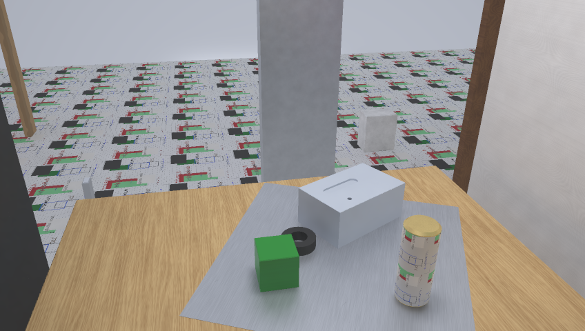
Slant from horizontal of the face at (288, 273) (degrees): 90°
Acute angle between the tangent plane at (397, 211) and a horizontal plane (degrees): 90°
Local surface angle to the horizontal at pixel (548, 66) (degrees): 90°
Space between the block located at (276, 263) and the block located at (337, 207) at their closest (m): 0.09 m
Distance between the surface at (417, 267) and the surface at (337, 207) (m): 0.19 m
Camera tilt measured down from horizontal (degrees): 26°
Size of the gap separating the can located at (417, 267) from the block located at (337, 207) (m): 0.13 m
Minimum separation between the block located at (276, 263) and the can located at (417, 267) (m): 0.15 m
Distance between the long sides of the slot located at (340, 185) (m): 0.02 m
